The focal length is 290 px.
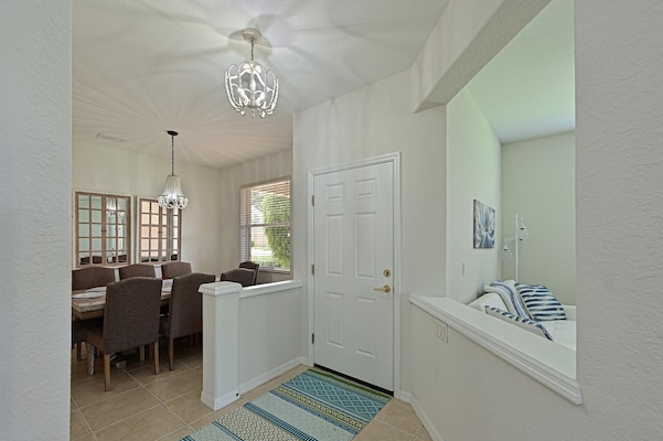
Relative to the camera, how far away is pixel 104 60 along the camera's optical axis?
2.30 metres

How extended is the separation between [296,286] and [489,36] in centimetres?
248

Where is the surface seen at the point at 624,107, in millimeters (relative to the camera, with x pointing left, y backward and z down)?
(-759, -751, -291)

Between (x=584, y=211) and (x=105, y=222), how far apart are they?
537 centimetres

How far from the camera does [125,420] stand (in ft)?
6.95

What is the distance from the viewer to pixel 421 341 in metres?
2.15

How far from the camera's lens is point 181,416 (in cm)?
215

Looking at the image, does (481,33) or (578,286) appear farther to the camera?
(481,33)

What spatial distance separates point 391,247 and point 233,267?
386 centimetres

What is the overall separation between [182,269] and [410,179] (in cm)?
382

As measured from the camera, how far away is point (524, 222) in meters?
4.07

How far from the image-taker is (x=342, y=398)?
2358 mm

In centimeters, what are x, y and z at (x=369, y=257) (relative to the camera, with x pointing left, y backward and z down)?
(-34, -261, 33)

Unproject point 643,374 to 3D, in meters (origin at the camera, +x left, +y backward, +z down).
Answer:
(-0.75, -0.68, 0.37)

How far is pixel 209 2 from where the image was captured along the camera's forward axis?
1732 mm

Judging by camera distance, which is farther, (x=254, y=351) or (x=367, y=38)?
(x=254, y=351)

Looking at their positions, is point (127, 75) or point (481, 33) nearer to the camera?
point (481, 33)

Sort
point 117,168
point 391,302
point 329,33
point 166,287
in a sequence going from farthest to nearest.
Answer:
point 117,168 → point 166,287 → point 391,302 → point 329,33

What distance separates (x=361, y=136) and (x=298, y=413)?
2328 mm

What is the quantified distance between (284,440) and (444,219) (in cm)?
186

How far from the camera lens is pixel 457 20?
1.64 metres

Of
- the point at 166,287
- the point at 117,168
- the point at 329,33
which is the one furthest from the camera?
the point at 117,168

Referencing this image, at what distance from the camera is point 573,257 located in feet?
12.2
